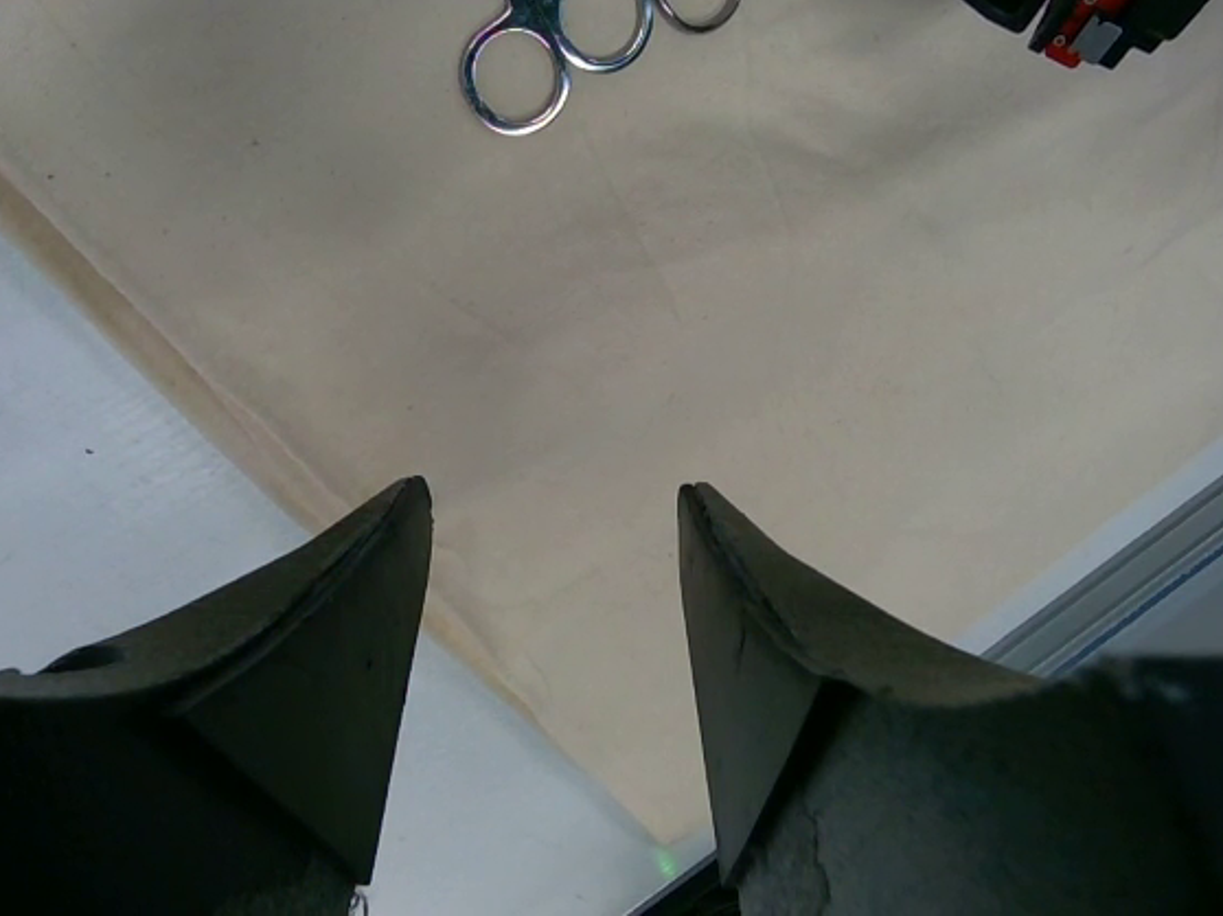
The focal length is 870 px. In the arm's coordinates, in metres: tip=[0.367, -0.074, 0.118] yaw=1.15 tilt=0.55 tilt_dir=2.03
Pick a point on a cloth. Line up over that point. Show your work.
Cloth: pixel (849, 264)
Where the gripper would land: (437, 308)
Offset right in the image ≈ 0.134 m
Offset up in the image ≈ -0.004 m
Image right, in the arm's axes = (cos(yaw), sin(yaw)) = (cos(1.15), sin(1.15)) = (0.408, 0.913)
Image up, in the arm's axes = (-sin(yaw), cos(yaw)) = (-0.913, 0.408)
Move = offset right × image right + offset up × image up = 0.134 × (0.408, 0.913) + (-0.004) × (-0.913, 0.408) = (0.058, 0.121) m
Target = tip + move = (0.367, -0.074) + (0.058, 0.121) = (0.425, 0.047) m
Distance to move = √(0.058² + 0.121²) = 0.134 m
Lined up already (within 0.02 m)? 0.134 ≥ 0.02, so no
